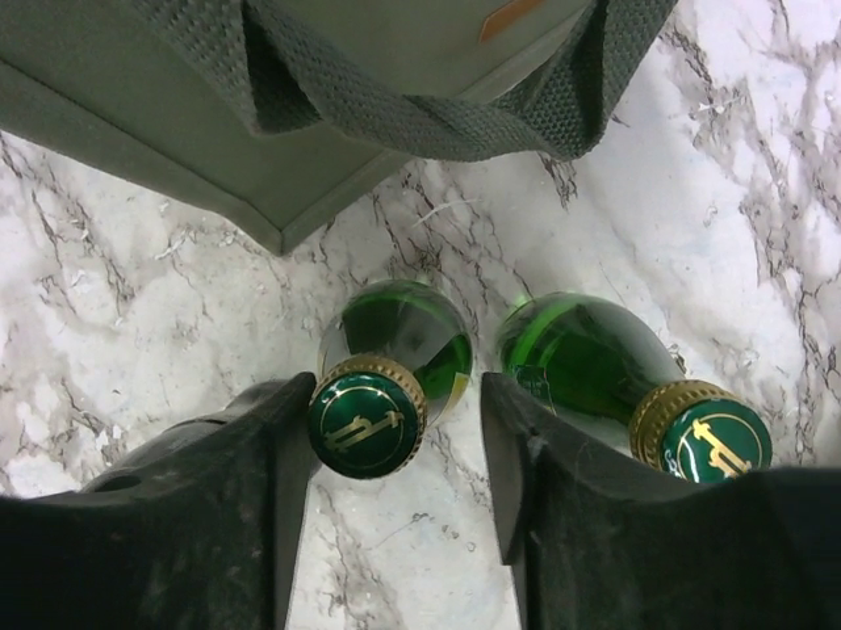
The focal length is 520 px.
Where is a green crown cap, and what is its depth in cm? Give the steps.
Position in the image: (369, 403)
Opposite edges: (348, 475), (387, 358)
Apparent span = sqrt((387 - 348)**2 + (475 - 358)**2) = 123 px
True span ~ 2.8 cm
Depth = focal length * true span / apparent span = 520 * 2.8 / 123 = 11.8 cm
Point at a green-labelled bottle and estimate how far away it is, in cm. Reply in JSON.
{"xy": [580, 351], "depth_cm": 18.0}
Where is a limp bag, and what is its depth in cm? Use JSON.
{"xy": [114, 84], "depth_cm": 12.7}
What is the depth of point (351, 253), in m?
0.301
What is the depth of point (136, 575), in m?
0.065
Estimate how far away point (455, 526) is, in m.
0.309
